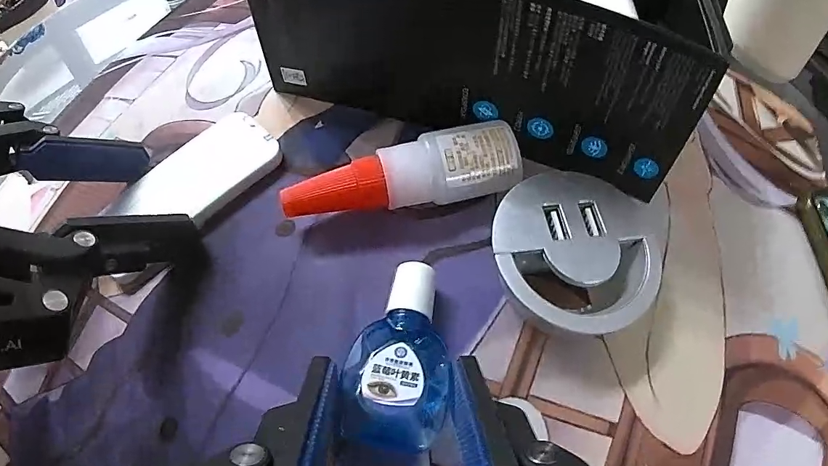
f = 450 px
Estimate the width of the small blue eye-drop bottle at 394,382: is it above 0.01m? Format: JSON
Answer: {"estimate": true}
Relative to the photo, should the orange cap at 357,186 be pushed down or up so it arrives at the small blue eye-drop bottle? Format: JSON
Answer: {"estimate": "down"}
